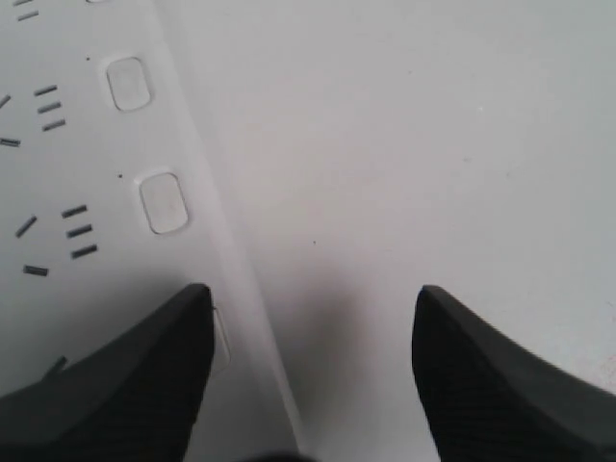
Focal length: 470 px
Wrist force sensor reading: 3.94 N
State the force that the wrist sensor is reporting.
The wrist sensor is reporting a force of 3.94 N.
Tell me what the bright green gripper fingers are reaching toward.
The gripper fingers are black, not bright green, and they are over a white surface with a white power strip on it.
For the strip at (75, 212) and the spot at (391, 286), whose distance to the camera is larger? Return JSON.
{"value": "spot at (391, 286)"}
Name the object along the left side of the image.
It is a power strip.
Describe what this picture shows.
A white power strip with dark socket slots lies on a pale surface, with two dark gripper fingers blurred at the bottom of the view.
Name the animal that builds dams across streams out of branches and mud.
The beaver
